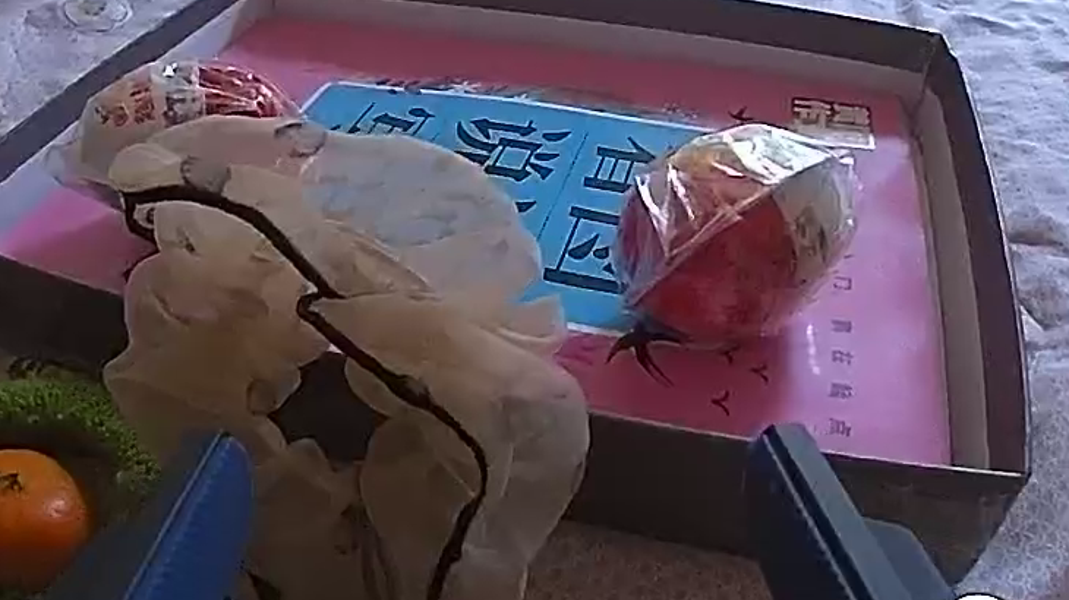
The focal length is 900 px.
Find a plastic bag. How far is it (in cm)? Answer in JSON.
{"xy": [735, 221], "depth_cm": 19.7}
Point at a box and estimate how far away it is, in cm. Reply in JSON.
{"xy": [785, 63], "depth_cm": 34.8}
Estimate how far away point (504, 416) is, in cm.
14.3
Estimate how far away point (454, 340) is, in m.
0.143
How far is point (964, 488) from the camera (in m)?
0.154
